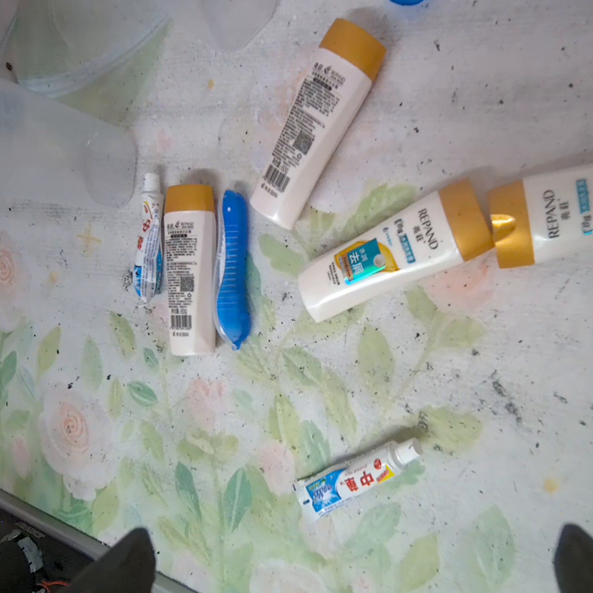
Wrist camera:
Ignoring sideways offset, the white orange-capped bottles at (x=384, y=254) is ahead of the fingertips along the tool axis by 164mm.
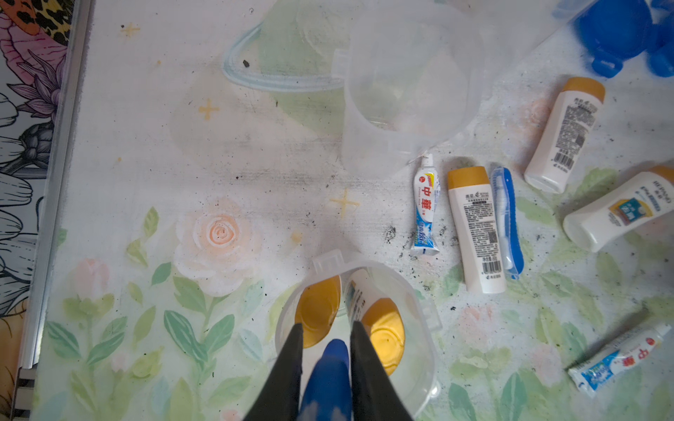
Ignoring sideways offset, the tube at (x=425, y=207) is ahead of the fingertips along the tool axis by 152mm.
